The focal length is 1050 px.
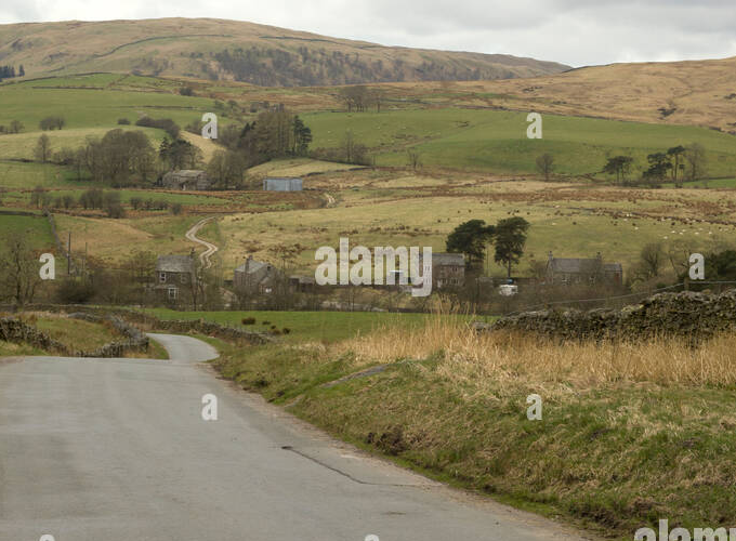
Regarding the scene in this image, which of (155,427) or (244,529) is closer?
(244,529)

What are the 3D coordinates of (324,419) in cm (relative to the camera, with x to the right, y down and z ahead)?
(-84, 285, 2000)

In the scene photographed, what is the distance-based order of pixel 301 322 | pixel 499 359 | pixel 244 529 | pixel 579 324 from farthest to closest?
1. pixel 301 322
2. pixel 579 324
3. pixel 499 359
4. pixel 244 529

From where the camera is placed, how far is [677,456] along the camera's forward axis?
11.4m

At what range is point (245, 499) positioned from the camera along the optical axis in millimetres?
12125

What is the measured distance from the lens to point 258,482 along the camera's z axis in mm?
13366

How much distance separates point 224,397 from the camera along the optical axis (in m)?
25.5

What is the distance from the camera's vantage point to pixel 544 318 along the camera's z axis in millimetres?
26231

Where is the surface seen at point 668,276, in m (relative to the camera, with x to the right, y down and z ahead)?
(18.56, 0.39, 64.83)

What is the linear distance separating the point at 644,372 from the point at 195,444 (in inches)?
301

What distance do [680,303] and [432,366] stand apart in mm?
5847

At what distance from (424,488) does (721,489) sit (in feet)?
13.3

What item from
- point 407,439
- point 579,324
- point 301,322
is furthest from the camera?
point 301,322

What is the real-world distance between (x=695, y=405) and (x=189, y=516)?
6.97m

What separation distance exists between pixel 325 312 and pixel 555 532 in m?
61.3

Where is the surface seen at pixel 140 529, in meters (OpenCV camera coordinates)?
(-2.28, 2.60, 10.43)

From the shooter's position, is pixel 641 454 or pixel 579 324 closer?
pixel 641 454

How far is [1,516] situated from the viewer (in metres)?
11.1

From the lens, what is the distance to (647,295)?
82.5 ft

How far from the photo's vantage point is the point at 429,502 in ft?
40.2

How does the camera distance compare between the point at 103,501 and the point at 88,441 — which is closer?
the point at 103,501

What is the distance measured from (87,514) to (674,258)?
70.7m

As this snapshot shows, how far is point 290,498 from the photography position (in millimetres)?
12278
